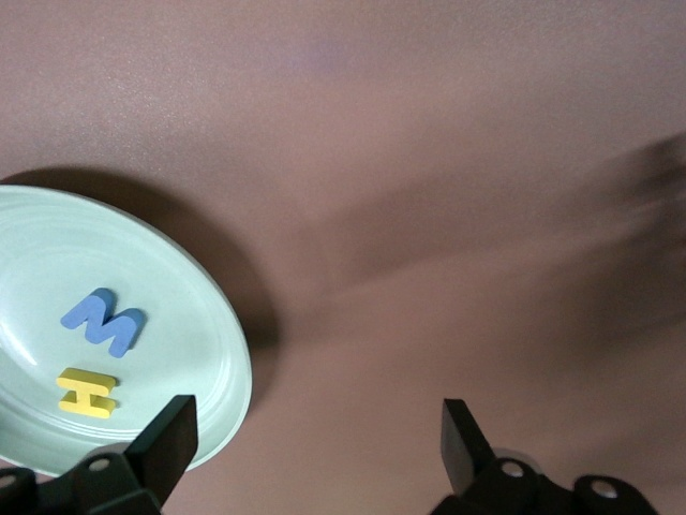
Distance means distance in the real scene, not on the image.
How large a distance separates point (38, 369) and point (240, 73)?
222 millimetres

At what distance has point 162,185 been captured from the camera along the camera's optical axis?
0.687ft

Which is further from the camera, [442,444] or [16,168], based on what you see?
[16,168]

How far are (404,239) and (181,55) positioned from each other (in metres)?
0.138

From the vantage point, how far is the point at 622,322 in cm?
24.8

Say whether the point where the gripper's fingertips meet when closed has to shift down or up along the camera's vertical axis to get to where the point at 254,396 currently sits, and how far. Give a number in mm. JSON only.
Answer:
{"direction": "down", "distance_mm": 25}

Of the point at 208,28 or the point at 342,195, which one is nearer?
the point at 208,28

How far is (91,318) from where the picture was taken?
230 mm

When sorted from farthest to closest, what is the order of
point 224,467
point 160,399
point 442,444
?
1. point 224,467
2. point 160,399
3. point 442,444

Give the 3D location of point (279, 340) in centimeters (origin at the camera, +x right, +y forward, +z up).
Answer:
(-4.1, 25.1, -4.7)

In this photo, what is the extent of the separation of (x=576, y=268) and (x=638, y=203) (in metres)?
0.045

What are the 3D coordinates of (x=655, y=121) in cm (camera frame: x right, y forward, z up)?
(14.9, 19.8, 6.8)

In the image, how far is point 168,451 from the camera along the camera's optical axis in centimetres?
12.7

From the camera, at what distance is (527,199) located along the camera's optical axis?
214mm

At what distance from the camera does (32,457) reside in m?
0.266

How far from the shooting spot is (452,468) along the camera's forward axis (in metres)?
0.133

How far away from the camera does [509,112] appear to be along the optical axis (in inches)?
7.70

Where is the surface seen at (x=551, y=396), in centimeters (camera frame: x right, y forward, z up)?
(13.6, 27.4, -8.9)

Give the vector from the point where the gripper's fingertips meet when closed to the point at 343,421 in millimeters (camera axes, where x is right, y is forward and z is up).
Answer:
(8, 117, -46)

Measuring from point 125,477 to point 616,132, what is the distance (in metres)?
0.240

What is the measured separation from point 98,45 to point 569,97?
0.708ft

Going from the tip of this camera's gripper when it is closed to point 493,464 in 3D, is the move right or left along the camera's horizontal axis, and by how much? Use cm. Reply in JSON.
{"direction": "right", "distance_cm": 4.9}

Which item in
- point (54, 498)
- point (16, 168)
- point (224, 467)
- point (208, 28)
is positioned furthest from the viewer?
point (224, 467)

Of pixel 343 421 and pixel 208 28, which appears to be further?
pixel 343 421

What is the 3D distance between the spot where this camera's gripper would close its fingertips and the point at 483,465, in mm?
71

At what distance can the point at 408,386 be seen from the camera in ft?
0.881

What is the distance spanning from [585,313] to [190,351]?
0.238m
